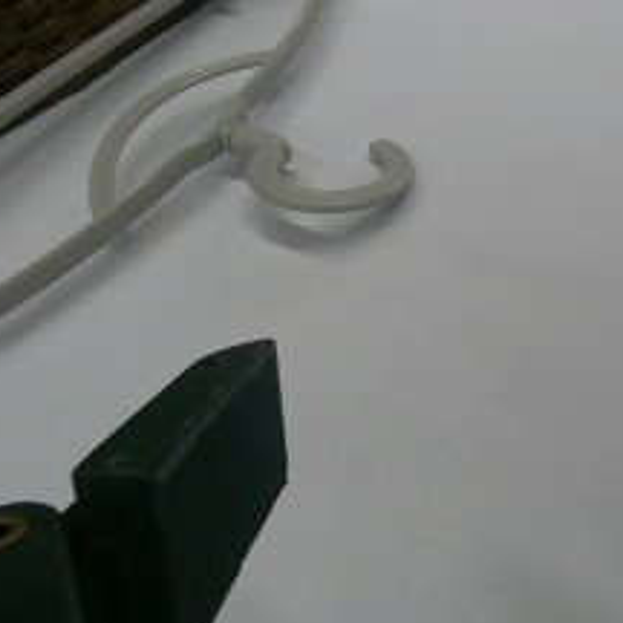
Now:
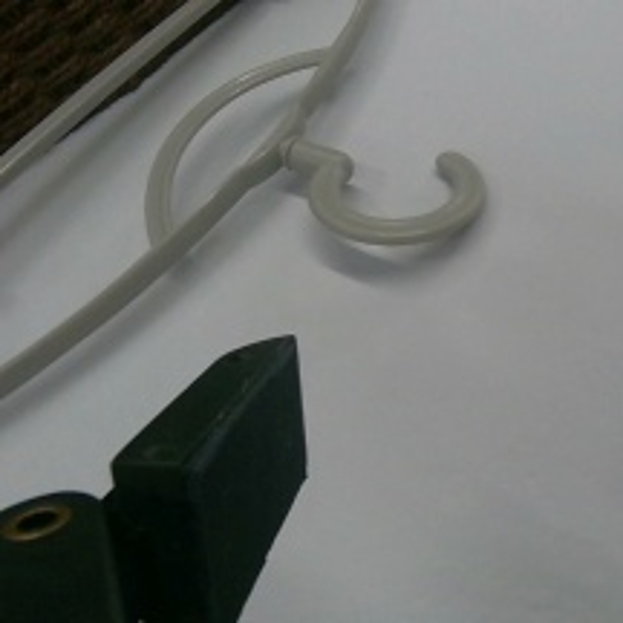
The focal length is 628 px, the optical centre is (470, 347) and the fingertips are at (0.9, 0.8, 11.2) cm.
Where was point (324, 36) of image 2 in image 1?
[268, 41]
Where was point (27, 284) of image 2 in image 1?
out of view
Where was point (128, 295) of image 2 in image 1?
[67, 265]
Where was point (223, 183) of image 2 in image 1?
[164, 163]
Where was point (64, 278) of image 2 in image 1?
[3, 253]
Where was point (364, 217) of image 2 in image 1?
[300, 189]
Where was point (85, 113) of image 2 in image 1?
[31, 104]
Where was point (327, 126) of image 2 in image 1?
[268, 120]
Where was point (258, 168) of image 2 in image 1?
[200, 152]
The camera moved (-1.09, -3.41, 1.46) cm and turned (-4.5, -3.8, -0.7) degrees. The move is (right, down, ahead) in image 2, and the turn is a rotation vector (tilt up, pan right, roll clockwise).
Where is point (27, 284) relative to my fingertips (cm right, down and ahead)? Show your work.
In image 1: out of view, so can't triangulate
Depth by eye ≈ 25.6 cm
Right of the camera ≈ -18.3 cm
Down from the camera ≈ -2.6 cm
Offset = (right, down, depth) - fingertips = (-18.3, -2.6, 25.6) - (0.9, 0.8, 11.2) = (-19.2, -3.4, 14.4) cm
Is that point where the fingertips would close? no
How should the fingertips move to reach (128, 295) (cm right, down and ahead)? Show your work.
In image 1: (67, 265)
Lens distortion: small
Corrected for the turn = (67, 265) rotated by (4.5, 3.8, 0.7) degrees = (120, 214)
Disparity in y = 214 - 295 = -81 px
Pixels from centre = 214 - 347 = -133 px
Depth = (focal length · move down - pixels from centre · move ahead) / disparity = (628 · (-3.41) - (-133) · 1.46) / (-81) = (-2141.48 - (-194.18)) / (-81) = -1947.3 / (-81) = 24.0 cm
Right of the camera = (x - centre x) · depth / focal length = (128 - 470) · 24.0 / 628 = -13.1 cm
Down from the camera = (y - centre y) · depth / focal length = (295 - 347) · 24.0 / 628 = -2.0 cm
Offset = (right, down, depth) - fingertips = (-13.1, -2.0, 24.0) - (0.9, 0.8, 11.2) = (-14.0, -2.8, 12.8) cm
Is that point where the fingertips would close? no
